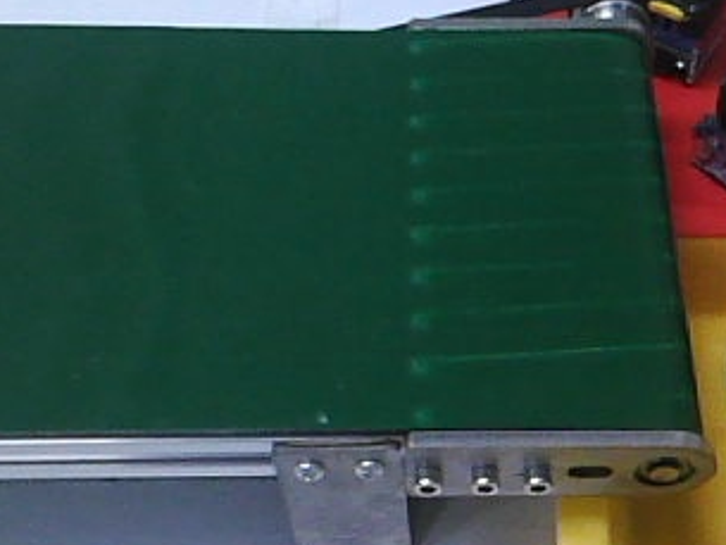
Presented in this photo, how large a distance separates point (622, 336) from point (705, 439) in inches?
1.40

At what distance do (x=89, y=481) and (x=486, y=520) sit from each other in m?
0.119

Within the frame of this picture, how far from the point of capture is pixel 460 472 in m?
0.298

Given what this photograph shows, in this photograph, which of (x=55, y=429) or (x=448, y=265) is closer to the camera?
(x=55, y=429)

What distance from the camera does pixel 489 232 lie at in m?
0.333

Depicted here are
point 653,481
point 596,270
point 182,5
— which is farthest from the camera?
point 182,5

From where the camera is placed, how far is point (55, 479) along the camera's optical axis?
310 millimetres

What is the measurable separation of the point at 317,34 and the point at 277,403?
0.443 ft

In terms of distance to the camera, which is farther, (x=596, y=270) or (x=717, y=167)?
(x=717, y=167)

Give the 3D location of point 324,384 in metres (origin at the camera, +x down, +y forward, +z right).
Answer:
(0.029, 0.305, -0.010)

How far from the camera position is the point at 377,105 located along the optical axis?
14.30 inches

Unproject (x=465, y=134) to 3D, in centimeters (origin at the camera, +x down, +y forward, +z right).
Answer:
(-4.1, 35.5, 3.1)

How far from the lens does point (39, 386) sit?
30.8 cm

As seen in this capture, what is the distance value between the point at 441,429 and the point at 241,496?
9.6 cm

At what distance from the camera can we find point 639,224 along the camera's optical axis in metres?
0.331

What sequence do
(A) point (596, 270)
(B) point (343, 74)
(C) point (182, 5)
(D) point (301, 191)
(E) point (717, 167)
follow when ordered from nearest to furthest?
(A) point (596, 270) < (D) point (301, 191) < (B) point (343, 74) < (E) point (717, 167) < (C) point (182, 5)

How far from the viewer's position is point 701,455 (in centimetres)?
29.0

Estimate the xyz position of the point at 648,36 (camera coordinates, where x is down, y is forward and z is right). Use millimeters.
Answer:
(-77, 383, 93)

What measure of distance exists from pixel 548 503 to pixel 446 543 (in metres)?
0.034

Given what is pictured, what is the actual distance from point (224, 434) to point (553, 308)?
93 millimetres

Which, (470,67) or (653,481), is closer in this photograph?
(653,481)

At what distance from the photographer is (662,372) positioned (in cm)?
30.0

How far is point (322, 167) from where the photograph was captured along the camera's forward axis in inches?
13.75
